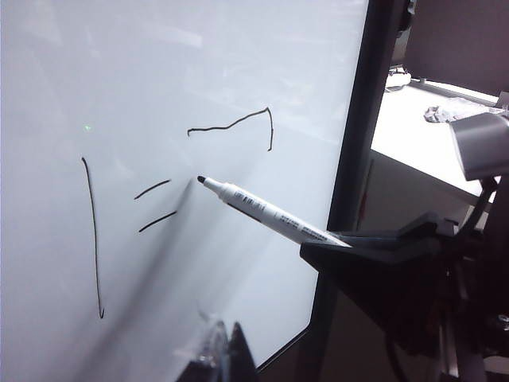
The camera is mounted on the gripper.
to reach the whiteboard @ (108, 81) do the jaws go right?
Nope

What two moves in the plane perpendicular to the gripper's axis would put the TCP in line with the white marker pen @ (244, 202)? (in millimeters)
left: 4, down: 48

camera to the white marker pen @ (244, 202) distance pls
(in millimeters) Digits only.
249

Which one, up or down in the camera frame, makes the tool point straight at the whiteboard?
up

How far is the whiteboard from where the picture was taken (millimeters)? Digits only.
199

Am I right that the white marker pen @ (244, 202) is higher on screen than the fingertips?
Yep

